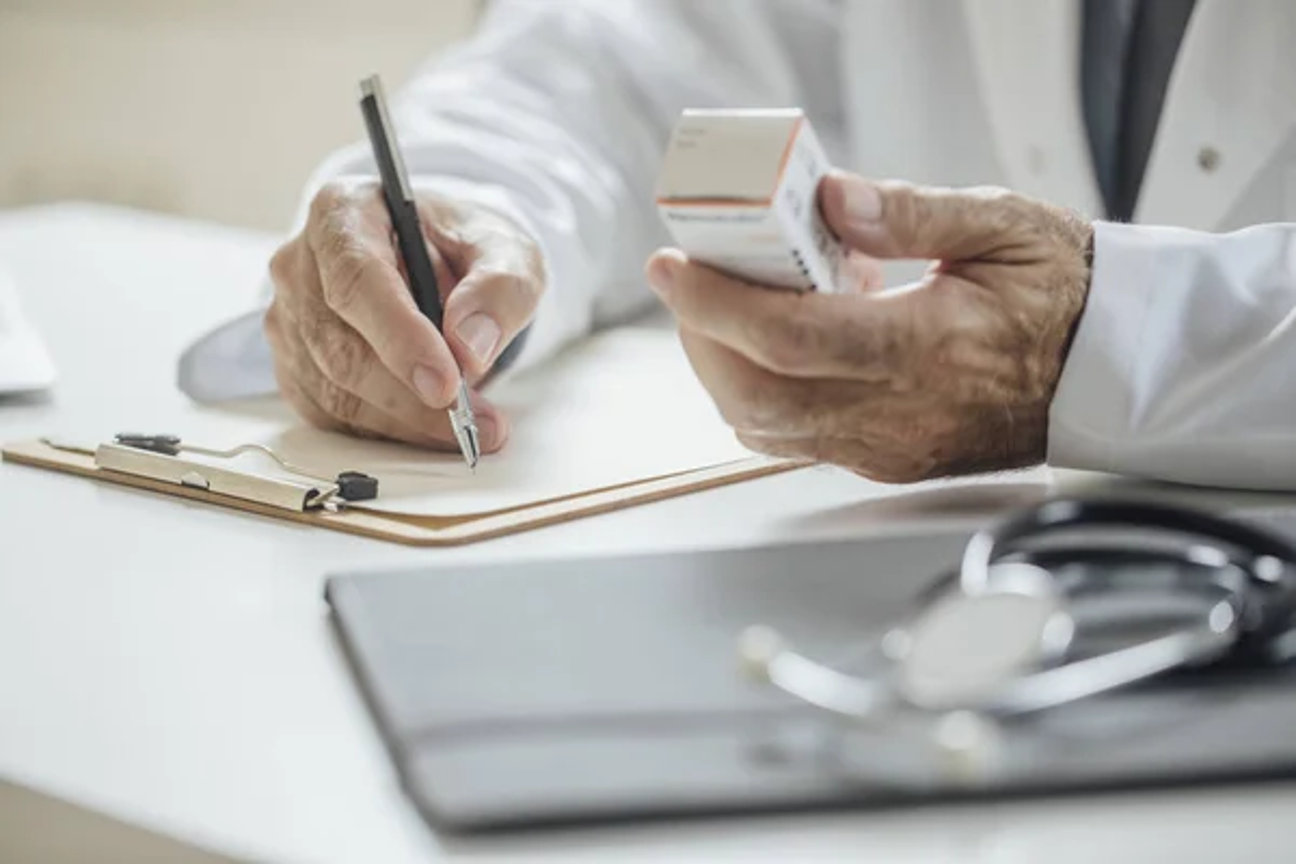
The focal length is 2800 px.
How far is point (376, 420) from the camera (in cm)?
93.0
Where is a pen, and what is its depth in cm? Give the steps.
Position in the image: (413, 245)
Edge pixels: (366, 81), (474, 469)
Size in the image = sqrt((474 - 366)**2 + (469 - 81)**2) = 403 px
True size ~ 13.7 cm
Distance from the camera = focal length * true size / size in the image = 2800 * 13.7 / 403 = 95.2 cm
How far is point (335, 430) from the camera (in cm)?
94.6
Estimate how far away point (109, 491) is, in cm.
86.5
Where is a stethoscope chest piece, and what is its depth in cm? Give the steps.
Position in the image: (979, 640)
Edge pixels: (893, 683), (1063, 599)
Size in the image = sqrt((1063 - 893)**2 + (683 - 599)**2) = 190 px
True size ~ 4.4 cm
Distance from the camera = focal length * true size / size in the image = 2800 * 4.4 / 190 = 64.8 cm
